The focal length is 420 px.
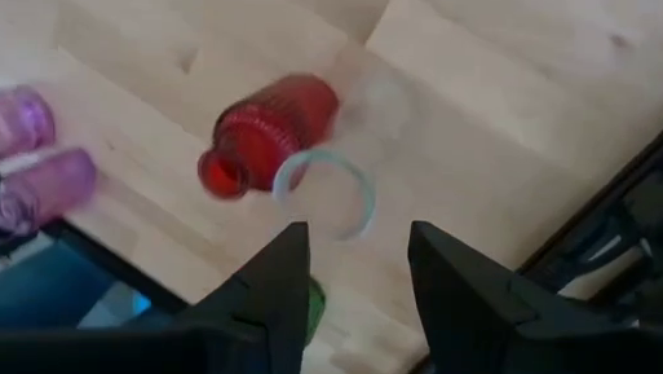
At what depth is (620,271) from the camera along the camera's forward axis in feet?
0.940

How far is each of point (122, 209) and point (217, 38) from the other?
0.711 ft

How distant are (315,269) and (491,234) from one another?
0.155 meters

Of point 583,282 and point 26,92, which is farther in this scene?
point 26,92

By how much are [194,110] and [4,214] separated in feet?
0.603

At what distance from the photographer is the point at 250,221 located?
0.382 meters

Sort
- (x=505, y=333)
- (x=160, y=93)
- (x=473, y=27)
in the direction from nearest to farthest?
(x=505, y=333), (x=473, y=27), (x=160, y=93)

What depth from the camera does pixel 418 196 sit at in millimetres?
321

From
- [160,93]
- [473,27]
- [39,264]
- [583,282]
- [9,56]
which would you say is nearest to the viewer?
[473,27]

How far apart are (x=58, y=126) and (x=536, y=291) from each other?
1.487 ft

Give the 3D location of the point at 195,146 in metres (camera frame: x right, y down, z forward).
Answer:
(-0.119, -0.035, 0.364)

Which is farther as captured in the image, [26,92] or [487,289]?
[26,92]

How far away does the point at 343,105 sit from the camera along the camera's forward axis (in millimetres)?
307

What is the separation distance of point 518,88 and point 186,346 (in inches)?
10.91

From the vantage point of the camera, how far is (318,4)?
281 millimetres

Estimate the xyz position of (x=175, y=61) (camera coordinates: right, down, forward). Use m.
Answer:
(-0.127, -0.102, 0.332)

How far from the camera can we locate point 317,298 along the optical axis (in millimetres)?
377

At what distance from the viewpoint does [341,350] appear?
41.5cm

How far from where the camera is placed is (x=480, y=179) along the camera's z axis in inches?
11.80

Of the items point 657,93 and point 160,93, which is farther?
point 160,93

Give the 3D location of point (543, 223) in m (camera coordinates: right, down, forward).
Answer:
(0.151, 0.025, 0.300)

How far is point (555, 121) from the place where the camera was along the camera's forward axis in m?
0.268

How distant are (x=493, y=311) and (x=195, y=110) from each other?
1.054 feet
